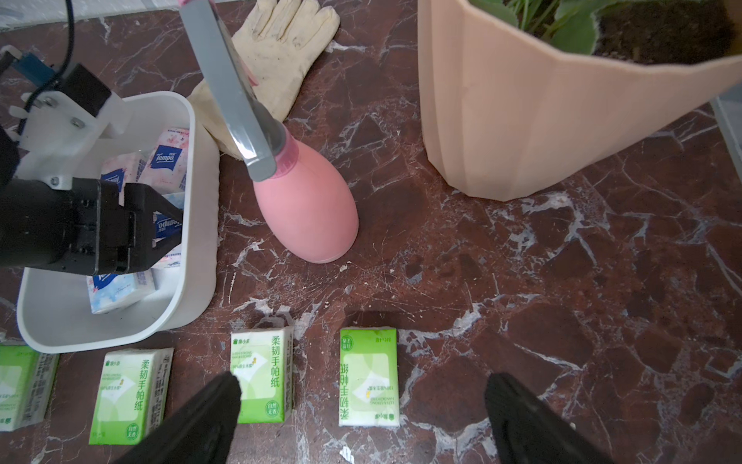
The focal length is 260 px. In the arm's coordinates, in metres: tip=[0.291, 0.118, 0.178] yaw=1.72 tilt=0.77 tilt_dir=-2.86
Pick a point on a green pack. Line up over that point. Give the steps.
Green pack: pixel (369, 385)
Where the gripper would land: (385, 345)
Gap right in the picture: about -0.014 m
Gap up in the picture: about -0.030 m
Picture right, in the arm's axes = (cos(yaw), sin(yaw)) = (cos(1.72), sin(1.72)) = (-0.149, 0.989)
Picture up, in the arm's axes = (-sin(yaw), cos(yaw)) = (-0.989, -0.149)
Move = gap right * picture right + gap up * picture up = -0.014 * (-0.149, 0.989) + (-0.030) * (-0.989, -0.149) = (0.032, -0.009) m
New position = tip + move = (0.291, 0.118) + (0.032, -0.009) = (0.323, 0.109) m
Distance to move = sqrt(0.032^2 + (-0.009)^2) = 0.033 m
Already lined up (within 0.02 m)? 0.033 >= 0.02, so no
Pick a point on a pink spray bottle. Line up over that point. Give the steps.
Pink spray bottle: pixel (302, 192)
Where the gripper would land: (385, 345)
Gap right in the picture: about -0.050 m
Gap up in the picture: about 0.099 m
Picture right, in the arm's axes = (cos(yaw), sin(yaw)) = (cos(1.72), sin(1.72)) = (-0.149, 0.989)
Picture up, in the arm's axes = (-sin(yaw), cos(yaw)) = (-0.989, -0.149)
Move = gap right * picture right + gap up * picture up = -0.050 * (-0.149, 0.989) + 0.099 * (-0.989, -0.149) = (-0.090, -0.064) m
New position = tip + move = (0.291, 0.118) + (-0.090, -0.064) = (0.201, 0.054) m
Distance to move = sqrt((-0.090)^2 + (-0.064)^2) = 0.110 m
Already lined up (within 0.02 m)? 0.110 >= 0.02, so no
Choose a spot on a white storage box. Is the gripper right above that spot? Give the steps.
White storage box: pixel (58, 324)
Where the gripper would land: (385, 345)
Gap right in the picture: about -0.319 m
Gap up in the picture: about 0.014 m
Picture right, in the arm's axes = (cos(yaw), sin(yaw)) = (cos(1.72), sin(1.72)) = (-0.149, 0.989)
Picture up, in the arm's axes = (-sin(yaw), cos(yaw)) = (-0.989, -0.149)
Move = gap right * picture right + gap up * picture up = -0.319 * (-0.149, 0.989) + 0.014 * (-0.989, -0.149) = (0.034, -0.318) m
New position = tip + move = (0.291, 0.118) + (0.034, -0.318) = (0.325, -0.200) m
Distance to move = sqrt(0.034^2 + (-0.318)^2) = 0.320 m
Lined up (within 0.02 m)? 0.320 >= 0.02, so no
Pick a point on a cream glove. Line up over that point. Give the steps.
Cream glove: pixel (284, 34)
Where the gripper would land: (385, 345)
Gap right in the picture: about -0.135 m
Gap up in the picture: about 0.381 m
Picture right, in the arm's axes = (cos(yaw), sin(yaw)) = (cos(1.72), sin(1.72)) = (-0.149, 0.989)
Picture up, in the arm's axes = (-sin(yaw), cos(yaw)) = (-0.989, -0.149)
Move = gap right * picture right + gap up * picture up = -0.135 * (-0.149, 0.989) + 0.381 * (-0.989, -0.149) = (-0.357, -0.190) m
New position = tip + move = (0.291, 0.118) + (-0.357, -0.190) = (-0.066, -0.072) m
Distance to move = sqrt((-0.357)^2 + (-0.190)^2) = 0.404 m
Already lined up (within 0.02 m)? 0.404 >= 0.02, so no
